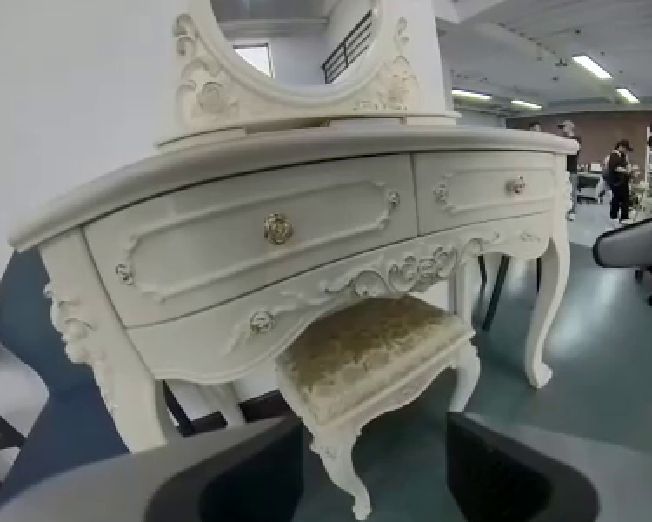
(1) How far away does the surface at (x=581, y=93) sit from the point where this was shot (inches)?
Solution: 125.2 inches.
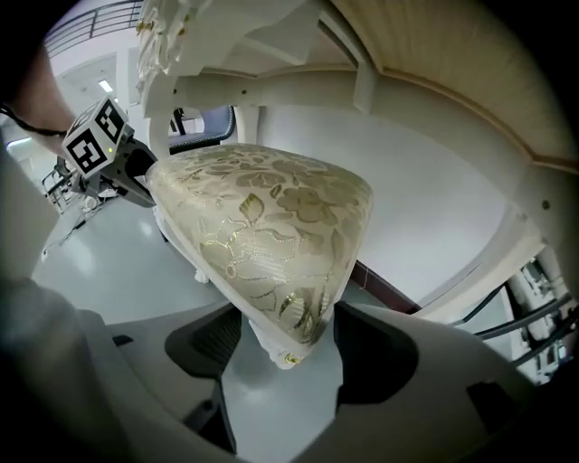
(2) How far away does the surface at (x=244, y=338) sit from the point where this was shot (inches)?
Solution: 12.5 inches.
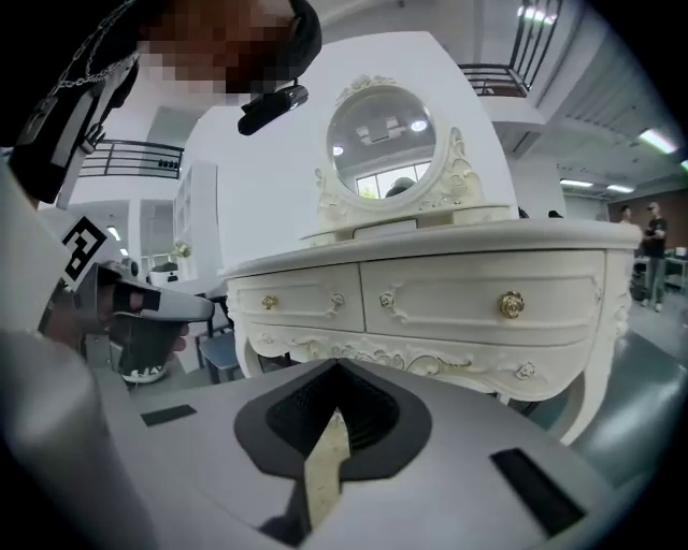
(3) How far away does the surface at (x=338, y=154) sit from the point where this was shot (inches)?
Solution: 23.5 inches.
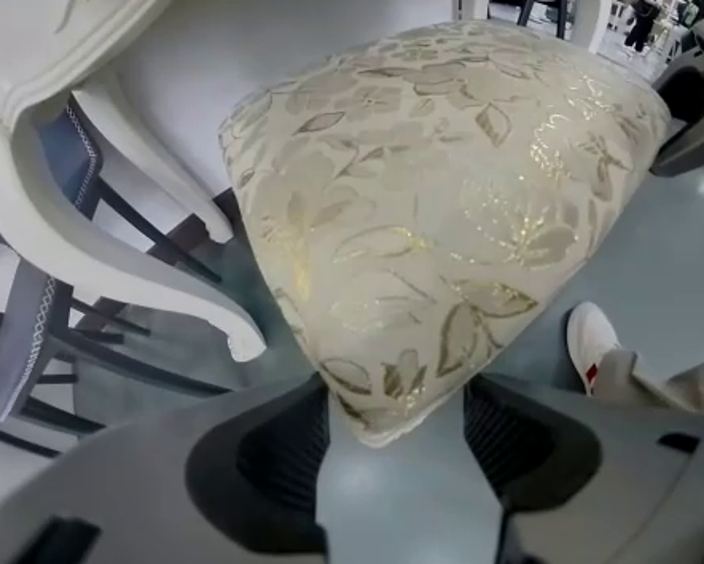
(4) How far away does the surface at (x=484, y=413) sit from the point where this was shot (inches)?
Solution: 2.6 inches.
